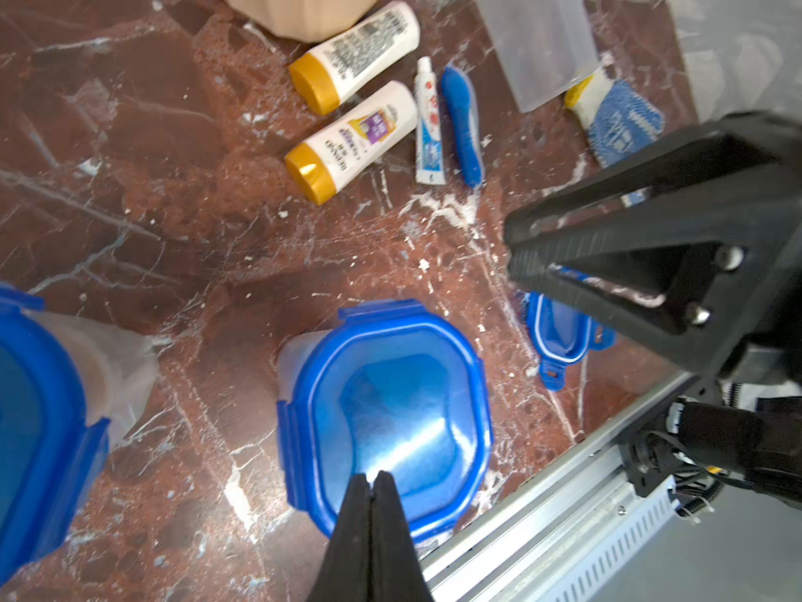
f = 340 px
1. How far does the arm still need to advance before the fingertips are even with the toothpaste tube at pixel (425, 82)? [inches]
Approx. 11.4 inches.
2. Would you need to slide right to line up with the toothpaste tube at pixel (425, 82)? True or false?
True.
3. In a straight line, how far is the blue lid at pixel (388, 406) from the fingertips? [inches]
Approx. 1.3 inches.
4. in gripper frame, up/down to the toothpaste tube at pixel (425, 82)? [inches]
4.5 inches up.
